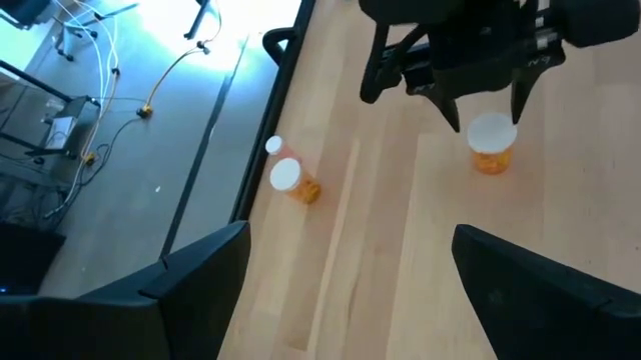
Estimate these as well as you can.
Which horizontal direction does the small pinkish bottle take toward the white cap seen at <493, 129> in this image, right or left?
right
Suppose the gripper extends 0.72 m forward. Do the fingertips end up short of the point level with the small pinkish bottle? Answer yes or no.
no
